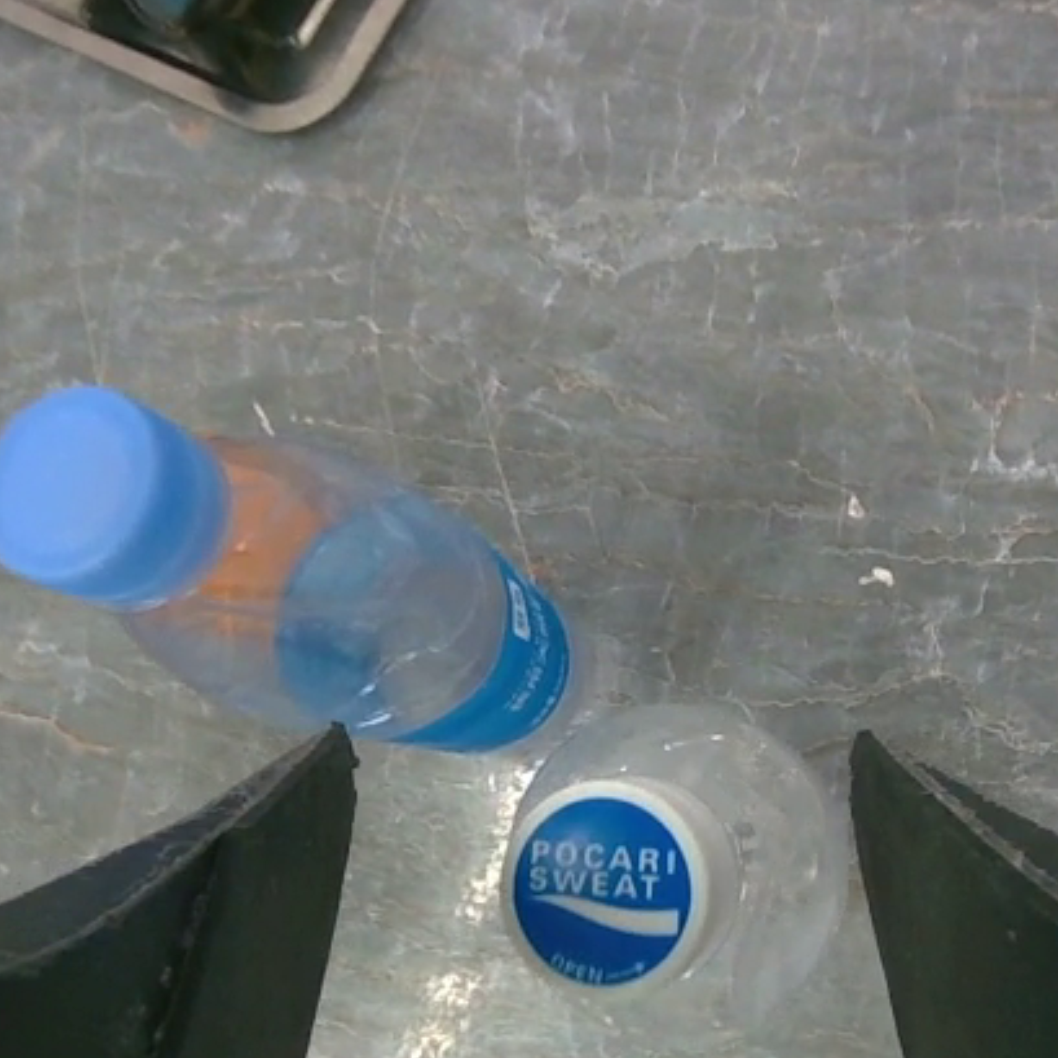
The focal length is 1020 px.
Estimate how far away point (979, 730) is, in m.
0.327
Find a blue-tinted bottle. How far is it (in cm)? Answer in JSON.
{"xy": [301, 588], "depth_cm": 19.1}
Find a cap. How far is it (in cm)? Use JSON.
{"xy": [99, 497], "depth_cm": 15.0}
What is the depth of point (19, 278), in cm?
44.5
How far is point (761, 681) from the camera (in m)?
0.345
